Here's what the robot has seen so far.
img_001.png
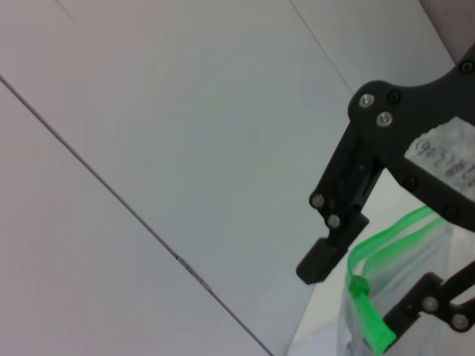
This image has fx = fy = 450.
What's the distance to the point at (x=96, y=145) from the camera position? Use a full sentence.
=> The camera depth at the point at (x=96, y=145) is 383mm.
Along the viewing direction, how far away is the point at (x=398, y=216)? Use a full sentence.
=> Measured from the camera, the point at (x=398, y=216) is 531mm away.
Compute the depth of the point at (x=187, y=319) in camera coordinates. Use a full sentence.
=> The distance from the camera to the point at (x=187, y=319) comes out to 406mm.
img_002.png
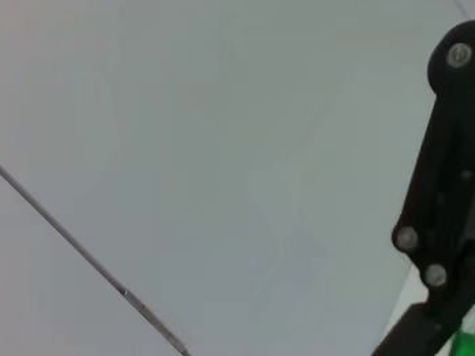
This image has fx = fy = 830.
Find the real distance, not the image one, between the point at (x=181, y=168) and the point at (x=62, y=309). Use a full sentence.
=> The 3D distance between the point at (x=181, y=168) and the point at (x=62, y=309) comes to 104mm.
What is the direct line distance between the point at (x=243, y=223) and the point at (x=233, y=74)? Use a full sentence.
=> The real-world distance between the point at (x=243, y=223) and the point at (x=233, y=74) is approximately 89mm.
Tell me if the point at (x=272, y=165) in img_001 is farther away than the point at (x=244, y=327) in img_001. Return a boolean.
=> True
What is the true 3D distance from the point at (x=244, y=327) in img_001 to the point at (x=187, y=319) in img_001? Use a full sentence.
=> A straight line from the point at (x=244, y=327) in img_001 to the point at (x=187, y=319) in img_001 would be 70mm long.
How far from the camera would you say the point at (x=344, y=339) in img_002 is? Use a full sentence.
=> The distance between the lens and the point at (x=344, y=339) in img_002 is 513mm.
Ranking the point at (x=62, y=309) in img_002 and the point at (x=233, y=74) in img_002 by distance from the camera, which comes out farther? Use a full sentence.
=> Depth comparison of the point at (x=62, y=309) in img_002 and the point at (x=233, y=74) in img_002: the farther is the point at (x=233, y=74) in img_002.
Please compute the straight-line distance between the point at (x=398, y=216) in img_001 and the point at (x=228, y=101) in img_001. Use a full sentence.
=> The distance of the point at (x=398, y=216) in img_001 from the point at (x=228, y=101) in img_001 is about 238mm.
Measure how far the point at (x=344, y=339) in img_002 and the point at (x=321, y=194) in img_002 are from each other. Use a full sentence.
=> The point at (x=344, y=339) in img_002 and the point at (x=321, y=194) in img_002 sit about 90mm from each other.
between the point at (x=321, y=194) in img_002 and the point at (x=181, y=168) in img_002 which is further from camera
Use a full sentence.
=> Ranking the point at (x=321, y=194) in img_002 and the point at (x=181, y=168) in img_002 by depth, the farther comes out as the point at (x=321, y=194) in img_002.
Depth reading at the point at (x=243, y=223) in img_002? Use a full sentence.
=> Looking through the camera, the point at (x=243, y=223) in img_002 is about 475mm away.
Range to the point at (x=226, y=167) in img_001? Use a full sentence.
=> The depth of the point at (x=226, y=167) in img_001 is 477mm.
